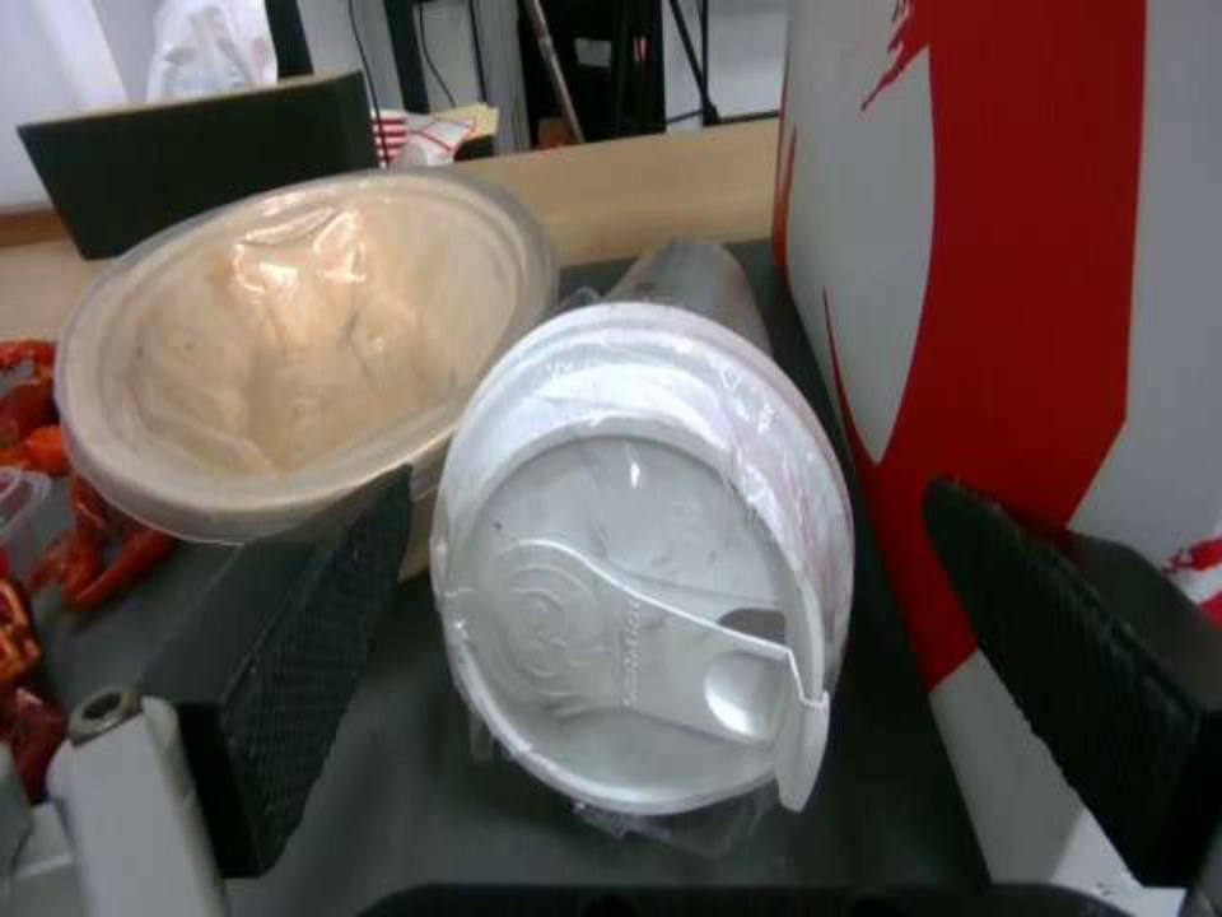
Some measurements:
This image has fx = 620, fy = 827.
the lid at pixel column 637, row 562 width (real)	8.0 cm
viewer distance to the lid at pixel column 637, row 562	10.9 cm
